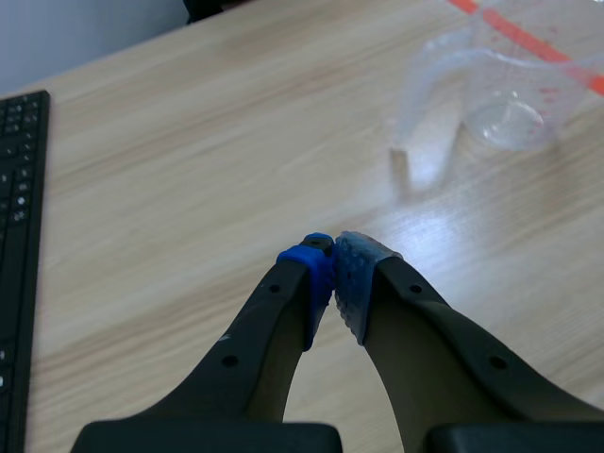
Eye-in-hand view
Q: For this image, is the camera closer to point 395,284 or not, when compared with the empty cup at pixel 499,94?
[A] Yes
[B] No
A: A
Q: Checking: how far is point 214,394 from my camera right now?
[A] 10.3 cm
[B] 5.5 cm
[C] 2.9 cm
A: B
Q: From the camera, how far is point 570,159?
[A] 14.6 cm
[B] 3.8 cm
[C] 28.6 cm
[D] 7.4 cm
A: C
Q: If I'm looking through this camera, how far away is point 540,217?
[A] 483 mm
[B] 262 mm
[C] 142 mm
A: B
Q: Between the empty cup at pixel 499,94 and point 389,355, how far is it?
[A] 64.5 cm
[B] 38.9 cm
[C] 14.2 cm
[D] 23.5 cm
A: D
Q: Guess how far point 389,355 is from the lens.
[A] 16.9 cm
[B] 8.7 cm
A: B
